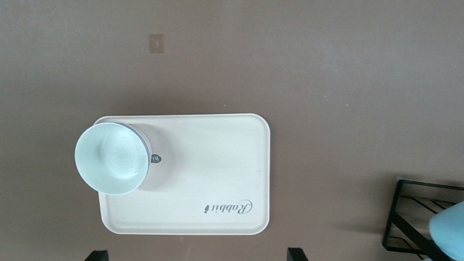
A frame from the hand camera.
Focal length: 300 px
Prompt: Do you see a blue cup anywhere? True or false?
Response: True

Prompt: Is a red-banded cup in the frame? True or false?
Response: False

